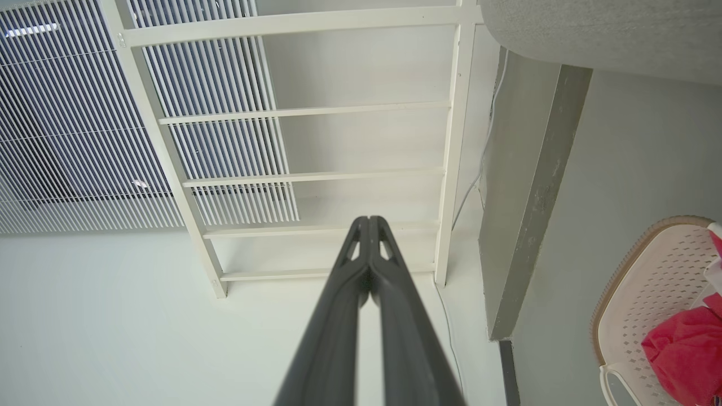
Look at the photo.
Operator: Find the depth of the basket at [648, 281].
A: 261.8 cm
B: 68.6 cm
C: 134.0 cm
D: 35.1 cm
Robot: D
Operator: Please tell me the depth of the spot at pixel [122, 48] as seen from the camera.
A: 67.2 cm
B: 136.5 cm
C: 95.8 cm
D: 47.1 cm
Robot: A
Operator: distance from the basket at [648, 281] to the spot at pixel [503, 35]?
A: 105.2 cm
B: 175.7 cm
C: 37.7 cm
D: 62.9 cm
Robot: C
Operator: What's the distance from my viewpoint to the spot at pixel [157, 335]?
A: 102.6 cm
B: 71.0 cm
C: 49.1 cm
Robot: A
Operator: How long would a straight line from the spot at pixel [157, 335] to the spot at pixel [242, 316] be?
A: 34.4 cm
B: 19.9 cm
Robot: A
Operator: What is the distance between the spot at pixel [196, 188] and the spot at pixel [122, 48], measured point to point?
A: 22.2 cm
B: 42.3 cm
Robot: B
Operator: Find the distance between the spot at pixel [76, 341] and the camera.
A: 52.3 cm
B: 102.2 cm
Robot: B
Operator: farther from camera: the spot at pixel [196, 188] than the spot at pixel [242, 316]?
A: Yes
B: No
Robot: B
